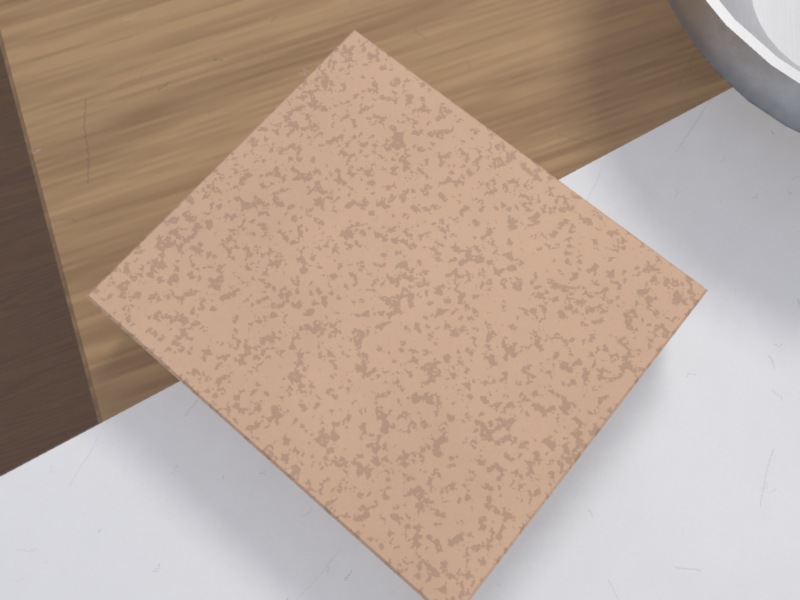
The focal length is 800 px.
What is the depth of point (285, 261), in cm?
22.0
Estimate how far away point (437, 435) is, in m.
0.206
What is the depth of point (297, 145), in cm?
23.0
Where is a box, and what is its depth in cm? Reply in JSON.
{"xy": [400, 314], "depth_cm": 21.5}
